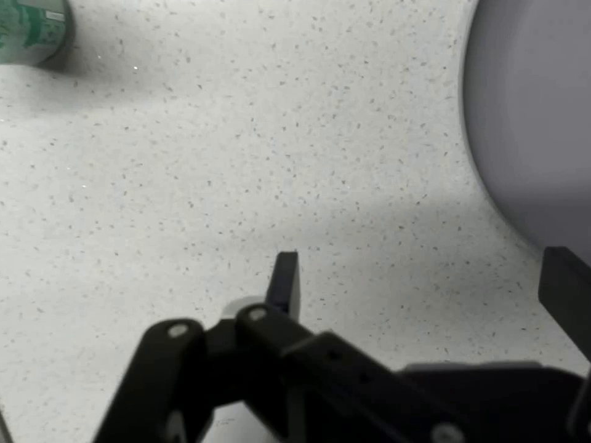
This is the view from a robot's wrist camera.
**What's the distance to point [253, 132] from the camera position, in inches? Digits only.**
11

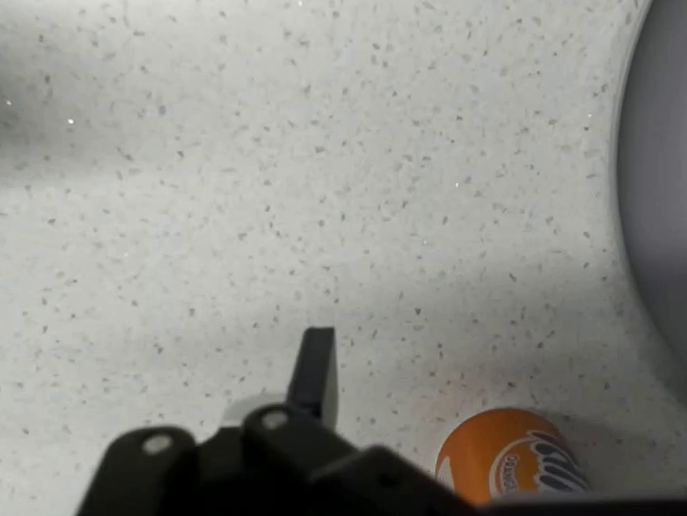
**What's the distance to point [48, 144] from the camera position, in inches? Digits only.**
10

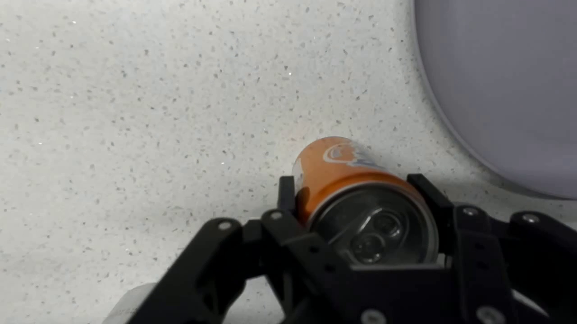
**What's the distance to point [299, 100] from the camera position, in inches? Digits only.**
8

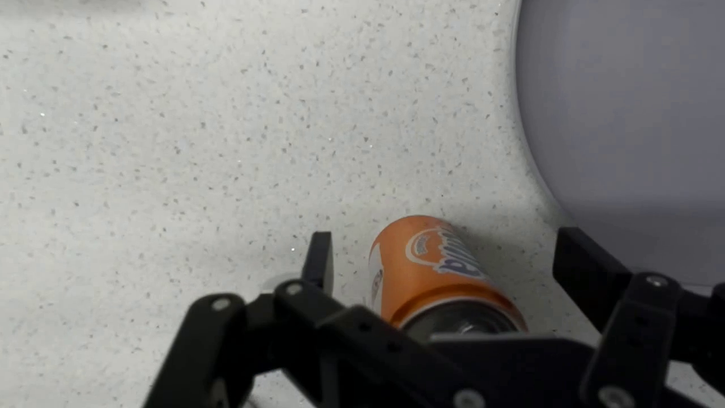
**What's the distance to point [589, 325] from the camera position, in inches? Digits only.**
10

